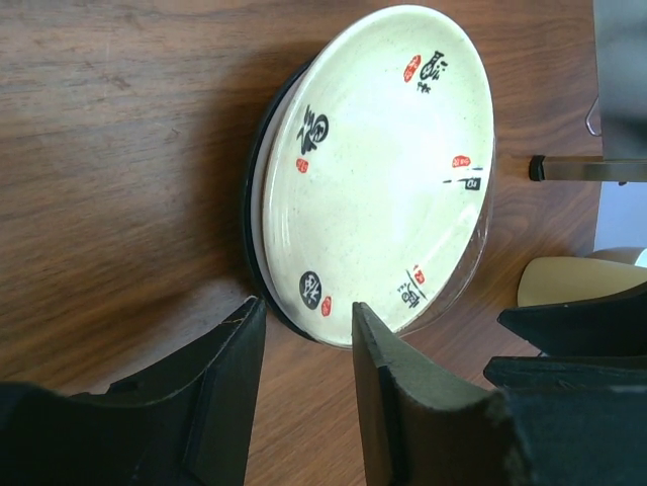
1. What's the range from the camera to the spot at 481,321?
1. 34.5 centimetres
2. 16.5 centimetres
1
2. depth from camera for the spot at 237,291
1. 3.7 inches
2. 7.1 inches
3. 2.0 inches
2
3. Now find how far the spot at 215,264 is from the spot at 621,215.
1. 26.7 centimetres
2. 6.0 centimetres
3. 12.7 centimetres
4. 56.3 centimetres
4
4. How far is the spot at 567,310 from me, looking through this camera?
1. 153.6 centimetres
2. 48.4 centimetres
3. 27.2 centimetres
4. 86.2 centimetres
3
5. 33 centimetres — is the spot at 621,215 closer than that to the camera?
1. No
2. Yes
1
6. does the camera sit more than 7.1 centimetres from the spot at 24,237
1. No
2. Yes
2
